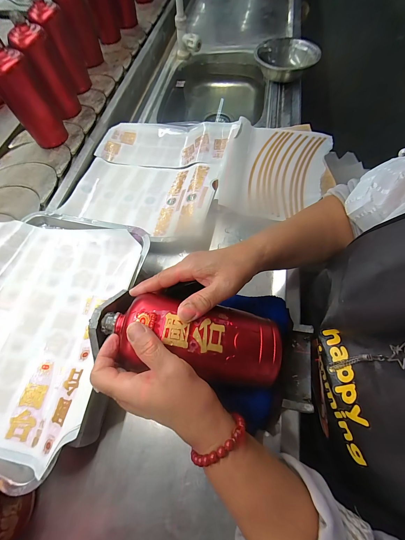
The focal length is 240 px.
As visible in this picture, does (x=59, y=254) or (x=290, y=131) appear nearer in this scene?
(x=59, y=254)

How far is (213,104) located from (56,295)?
0.78 metres

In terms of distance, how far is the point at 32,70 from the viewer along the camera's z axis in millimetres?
509

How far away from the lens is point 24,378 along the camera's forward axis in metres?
0.32

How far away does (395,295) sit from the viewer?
19.1cm

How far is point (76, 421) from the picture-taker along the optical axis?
26.1 cm

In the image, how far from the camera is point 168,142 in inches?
22.84

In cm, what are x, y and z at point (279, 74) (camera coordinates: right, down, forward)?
(20.0, -50.4, 61.4)

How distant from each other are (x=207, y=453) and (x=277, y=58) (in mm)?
870

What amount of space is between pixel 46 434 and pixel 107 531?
13.3 centimetres

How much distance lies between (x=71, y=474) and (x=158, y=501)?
0.12 metres

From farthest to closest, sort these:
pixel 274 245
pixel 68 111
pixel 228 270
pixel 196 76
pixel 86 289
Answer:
pixel 196 76 > pixel 68 111 > pixel 86 289 > pixel 274 245 > pixel 228 270

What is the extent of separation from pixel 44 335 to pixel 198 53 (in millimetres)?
924

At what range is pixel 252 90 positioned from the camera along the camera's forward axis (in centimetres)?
73.9

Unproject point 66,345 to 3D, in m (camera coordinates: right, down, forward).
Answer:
(-0.188, 0.105, 0.328)

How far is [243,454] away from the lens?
192 millimetres

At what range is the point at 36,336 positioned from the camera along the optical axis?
0.34 m

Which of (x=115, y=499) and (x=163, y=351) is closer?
(x=163, y=351)

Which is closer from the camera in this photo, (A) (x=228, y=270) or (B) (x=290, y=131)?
(A) (x=228, y=270)

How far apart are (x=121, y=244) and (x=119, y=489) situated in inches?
12.84

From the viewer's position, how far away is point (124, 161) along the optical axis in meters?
0.56

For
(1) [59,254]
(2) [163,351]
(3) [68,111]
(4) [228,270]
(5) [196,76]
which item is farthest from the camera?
(5) [196,76]

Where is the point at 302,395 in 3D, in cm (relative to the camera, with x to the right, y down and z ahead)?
(12.6, 15.8, 30.0)
